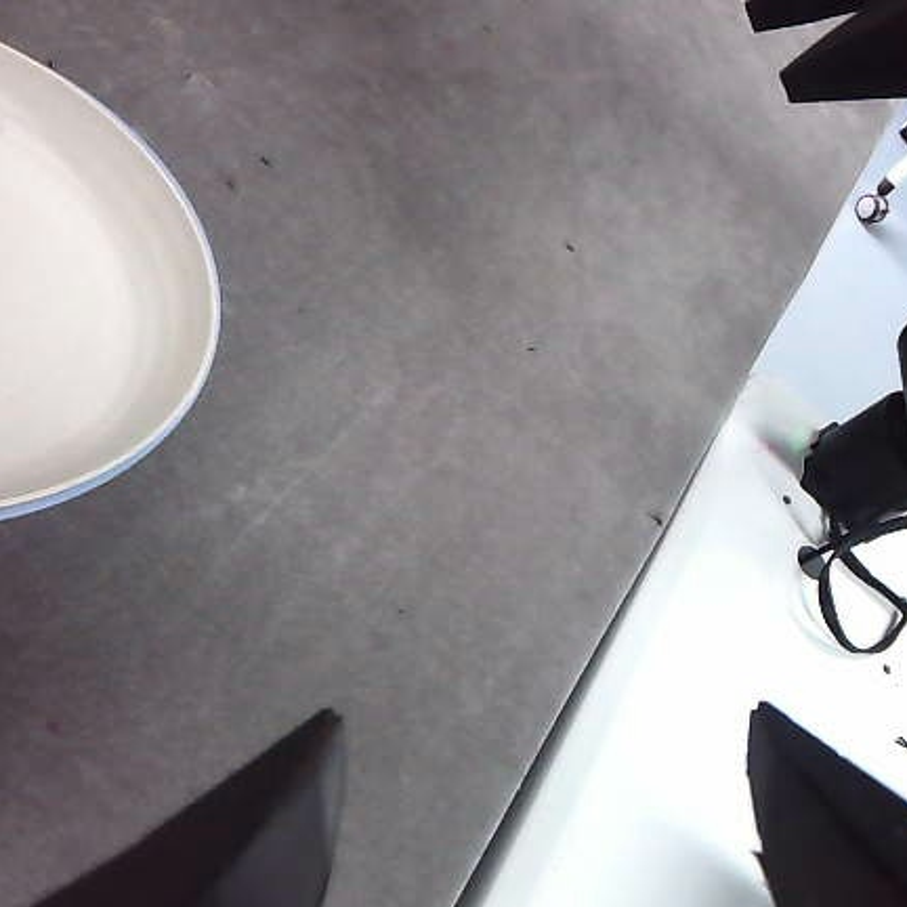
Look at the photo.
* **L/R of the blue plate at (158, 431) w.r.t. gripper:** left
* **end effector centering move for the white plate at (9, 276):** 192 mm left, 28 mm up
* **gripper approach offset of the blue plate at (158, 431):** 187 mm
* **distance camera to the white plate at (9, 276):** 340 mm
